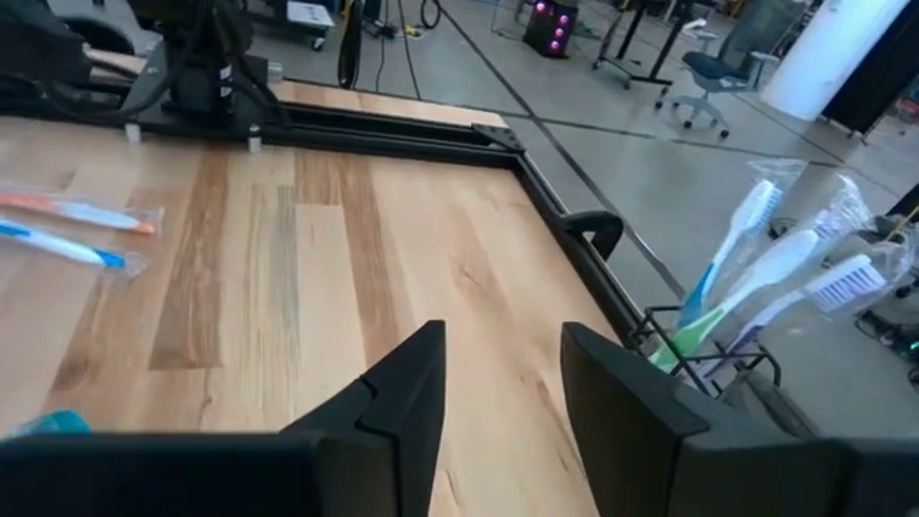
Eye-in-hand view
<question>Relative to where the hand is now, is the toothbrush at pixel 786,256 left or right? Answer in a sentence.</question>
<answer>The side of the gripper that the toothbrush at pixel 786,256 is on is the right.</answer>
<question>Is the gripper going to be short of the toothbrush at pixel 786,256 even after moving 59 millimeters in the direction it points?</question>
<answer>yes</answer>
